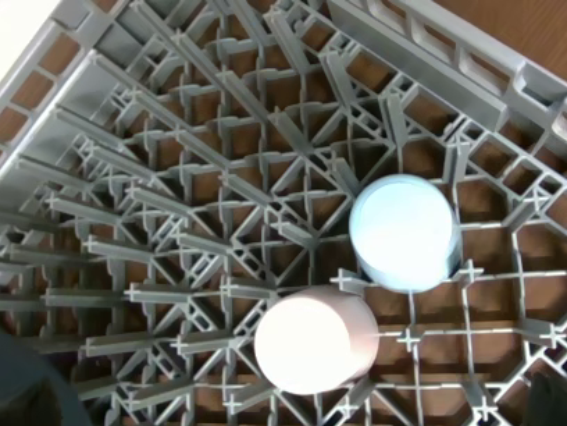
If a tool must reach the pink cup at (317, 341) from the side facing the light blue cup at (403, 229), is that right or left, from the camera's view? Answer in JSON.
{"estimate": "right"}
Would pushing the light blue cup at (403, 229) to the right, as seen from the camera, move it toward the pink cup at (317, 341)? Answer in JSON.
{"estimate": "no"}
